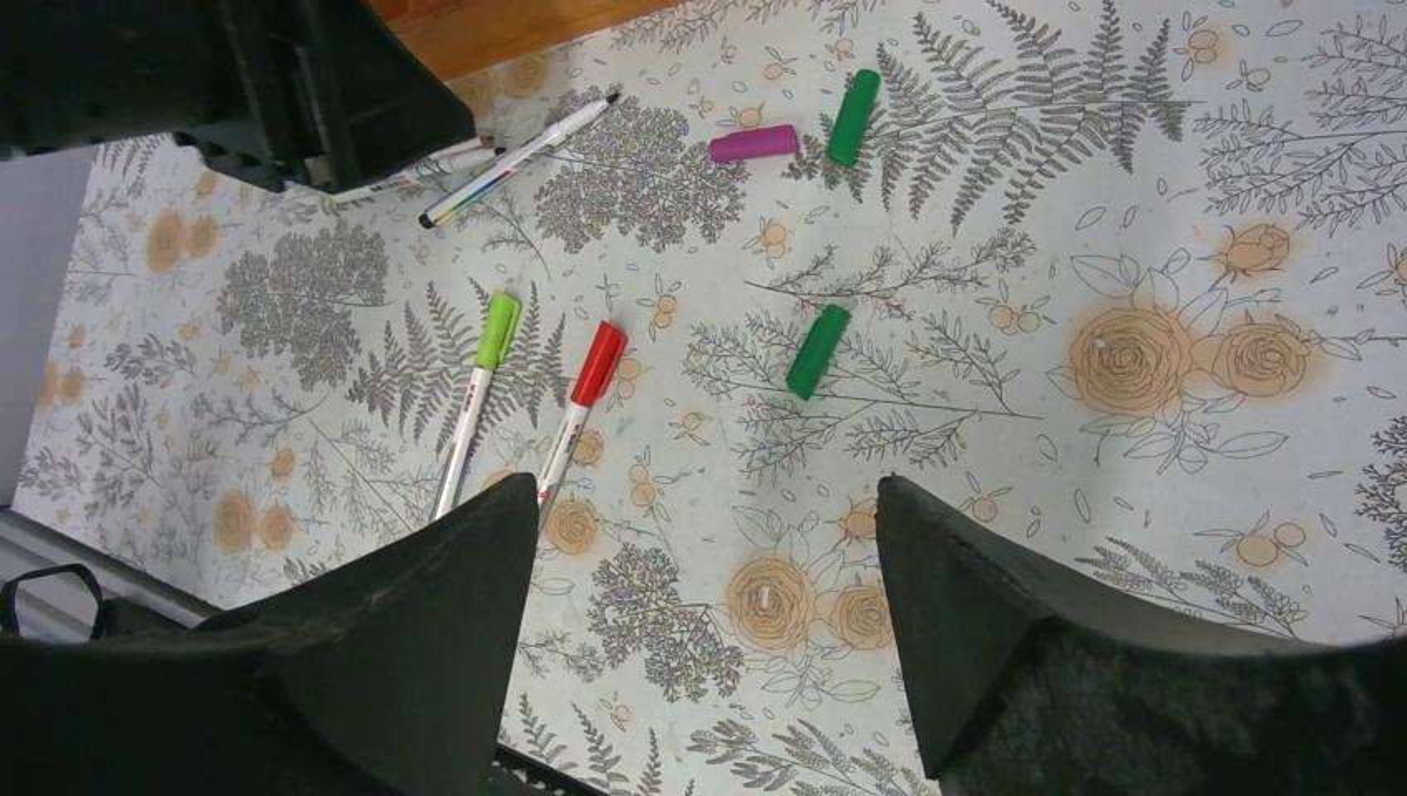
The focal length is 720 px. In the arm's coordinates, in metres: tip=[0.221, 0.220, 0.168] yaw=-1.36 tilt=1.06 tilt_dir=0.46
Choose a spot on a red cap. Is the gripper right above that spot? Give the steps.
Red cap: at (608, 347)
Where the gripper would land: (869, 493)
Offset right in the image ≈ -0.122 m
Offset up in the image ≈ 0.070 m
Image right, in the arm's axes = (cos(yaw), sin(yaw)) = (cos(-1.36), sin(-1.36)) = (0.209, -0.978)
Image up, in the arm's axes = (-sin(yaw), cos(yaw)) = (0.978, 0.209)
Move = offset right × image right + offset up × image up = -0.122 × (0.209, -0.978) + 0.070 × (0.978, 0.209) = (0.043, 0.134) m
New position = tip + move = (0.221, 0.220) + (0.043, 0.134) = (0.264, 0.354) m
Distance to move = √(0.043² + 0.134²) = 0.141 m
Lined up (within 0.02 m)? 0.141 ≥ 0.02, so no
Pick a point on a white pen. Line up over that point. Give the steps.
White pen: at (442, 211)
Where the gripper would land: (869, 493)
Offset right in the image ≈ -0.231 m
Offset up in the image ≈ 0.156 m
Image right, in the arm's axes = (cos(yaw), sin(yaw)) = (cos(-1.36), sin(-1.36)) = (0.209, -0.978)
Image up, in the arm's axes = (-sin(yaw), cos(yaw)) = (0.978, 0.209)
Move = offset right × image right + offset up × image up = -0.231 × (0.209, -0.978) + 0.156 × (0.978, 0.209) = (0.104, 0.259) m
New position = tip + move = (0.221, 0.220) + (0.104, 0.259) = (0.325, 0.479) m
Distance to move = √(0.104² + 0.259²) = 0.279 m
Lined up before moving (within 0.02 m)? 0.279 ≥ 0.02, so no
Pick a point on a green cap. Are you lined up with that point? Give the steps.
Green cap: at (828, 330)
Where the gripper would land: (869, 493)
Offset right in the image ≈ -0.014 m
Offset up in the image ≈ 0.068 m
Image right, in the arm's axes = (cos(yaw), sin(yaw)) = (cos(-1.36), sin(-1.36)) = (0.209, -0.978)
Image up, in the arm's axes = (-sin(yaw), cos(yaw)) = (0.978, 0.209)
Move = offset right × image right + offset up × image up = -0.014 × (0.209, -0.978) + 0.068 × (0.978, 0.209) = (0.064, 0.028) m
New position = tip + move = (0.221, 0.220) + (0.064, 0.028) = (0.285, 0.248) m
Distance to move = √(0.064² + 0.028²) = 0.070 m
Lined up (within 0.02 m)? 0.070 ≥ 0.02, so no
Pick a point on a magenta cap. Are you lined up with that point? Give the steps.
Magenta cap: at (764, 141)
Where the gripper would land: (869, 493)
Offset right in the image ≈ -0.042 m
Offset up in the image ≈ 0.158 m
Image right, in the arm's axes = (cos(yaw), sin(yaw)) = (cos(-1.36), sin(-1.36)) = (0.209, -0.978)
Image up, in the arm's axes = (-sin(yaw), cos(yaw)) = (0.978, 0.209)
Move = offset right × image right + offset up × image up = -0.042 × (0.209, -0.978) + 0.158 × (0.978, 0.209) = (0.146, 0.074) m
New position = tip + move = (0.221, 0.220) + (0.146, 0.074) = (0.367, 0.294) m
Distance to move = √(0.146² + 0.074²) = 0.164 m
Lined up (within 0.02 m)? 0.164 ≥ 0.02, so no
